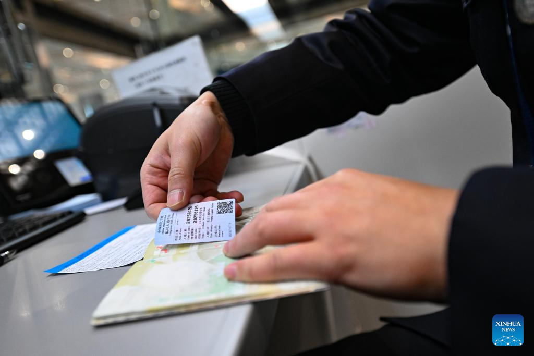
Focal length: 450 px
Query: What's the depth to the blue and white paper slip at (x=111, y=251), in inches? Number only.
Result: 17.0
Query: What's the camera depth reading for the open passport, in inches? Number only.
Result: 12.3
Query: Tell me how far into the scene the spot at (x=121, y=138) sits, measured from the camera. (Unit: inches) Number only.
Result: 30.3
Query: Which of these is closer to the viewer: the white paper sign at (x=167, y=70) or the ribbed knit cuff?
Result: ribbed knit cuff
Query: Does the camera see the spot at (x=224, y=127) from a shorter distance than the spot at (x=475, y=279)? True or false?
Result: False.
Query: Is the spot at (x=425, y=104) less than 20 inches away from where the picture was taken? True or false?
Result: False.
